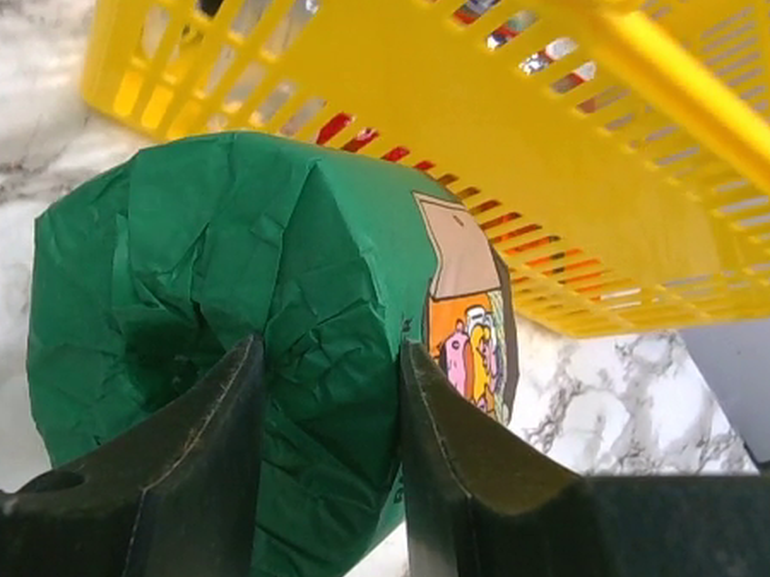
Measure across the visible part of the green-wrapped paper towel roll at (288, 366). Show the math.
Real size ≈ 9.3 cm
Edge pixels: (103, 175), (400, 481)
Apparent size = √((400 − 103)² + (481 − 175)²) = 426 px
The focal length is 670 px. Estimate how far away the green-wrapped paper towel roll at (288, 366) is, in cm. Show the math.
Depth = focal length × real size ÷ apparent size = 670 × 9.3 ÷ 426 = 14.6 cm
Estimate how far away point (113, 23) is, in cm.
27.6
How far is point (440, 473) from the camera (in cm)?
8.1
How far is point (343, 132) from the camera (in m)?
0.314
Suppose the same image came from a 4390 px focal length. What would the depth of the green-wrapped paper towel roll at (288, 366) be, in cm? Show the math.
Depth = focal length × real size ÷ apparent size = 4390 × 9.3 ÷ 426 = 95.8 cm
